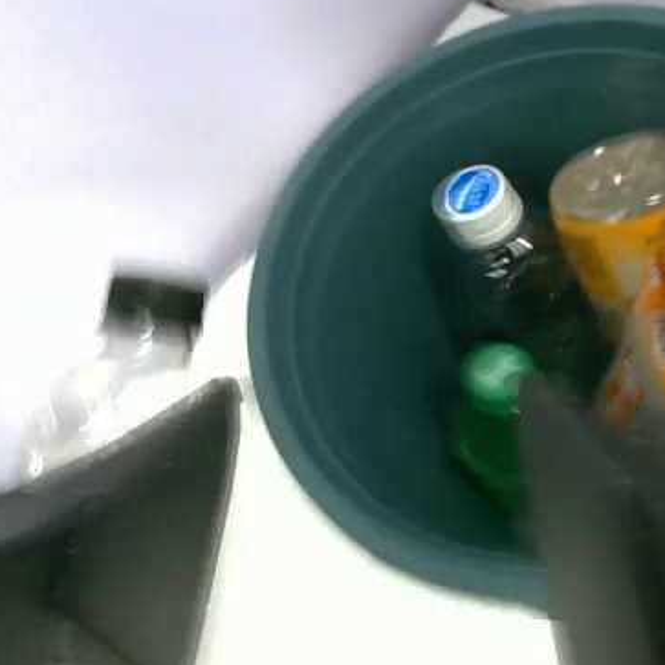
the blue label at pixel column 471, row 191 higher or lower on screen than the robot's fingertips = Higher
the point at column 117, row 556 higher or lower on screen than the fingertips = Lower
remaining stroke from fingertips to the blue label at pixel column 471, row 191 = 13.8 cm
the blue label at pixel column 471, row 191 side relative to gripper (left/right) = Right
